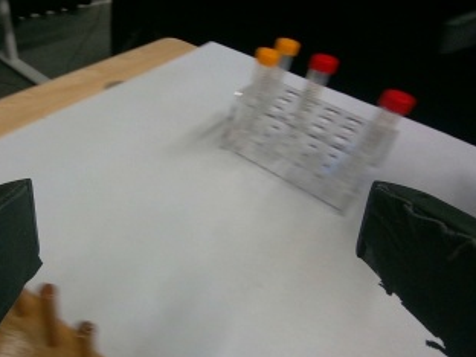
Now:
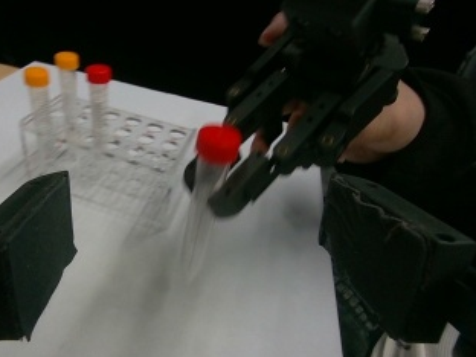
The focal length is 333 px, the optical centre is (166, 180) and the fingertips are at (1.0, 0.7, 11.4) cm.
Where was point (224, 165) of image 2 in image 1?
out of view
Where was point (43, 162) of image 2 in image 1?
[239, 131]
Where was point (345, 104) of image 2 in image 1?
out of view
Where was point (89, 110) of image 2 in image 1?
[293, 94]
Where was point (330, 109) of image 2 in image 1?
out of view
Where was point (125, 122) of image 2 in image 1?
[325, 112]
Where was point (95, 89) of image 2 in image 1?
[317, 76]
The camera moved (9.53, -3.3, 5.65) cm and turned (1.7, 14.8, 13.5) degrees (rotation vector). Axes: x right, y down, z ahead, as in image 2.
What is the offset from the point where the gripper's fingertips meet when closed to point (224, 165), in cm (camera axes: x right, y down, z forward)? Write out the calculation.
In image 1: out of view, so can't triangulate
Depth by eye ≈ 16.2 cm
Right of the camera = (x - centre x) · depth / focal length = (224 - 166) · 16.2 / 333 = 2.8 cm
Down from the camera = (y - centre y) · depth / focal length = (165 - 180) · 16.2 / 333 = -0.7 cm
From the fingertips = (right, down, depth) - fingertips = (2.8, -0.7, 16.2) - (1.0, 0.7, 11.4) = (1.8, -1.4, 4.8) cm
Between the fingers? no
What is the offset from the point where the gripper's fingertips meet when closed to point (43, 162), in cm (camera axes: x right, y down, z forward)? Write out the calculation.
In image 1: (239, 131)
Lens distortion: small
Corrected for the turn = (239, 131) rotated by (-1.7, -14.8, -13.5) degrees = (141, 136)
Disparity in x = 141 - 43 = 98 px
Pixels from centre = 141 - 166 = -25 px
Depth = (focal length · move right - pixels from centre · move ahead) / disparity = (333 · 9.53 - (-25) · 5.65) / 98 = (3173.49 - (-141.25)) / 98 = 3314.74 / 98 = 33.8 cm
Right of the camera = (x - centre x) · depth / focal length = (43 - 166) · 33.8 / 333 = -12.5 cm
Down from the camera = (y - centre y) · depth / focal length = (162 - 180) · 33.8 / 333 = -1.8 cm
From the fingertips = (right, down, depth) - fingertips = (-12.5, -1.8, 33.8) - (1.0, 0.7, 11.4) = (-13.5, -2.5, 22.4) cm
Between the fingers? no
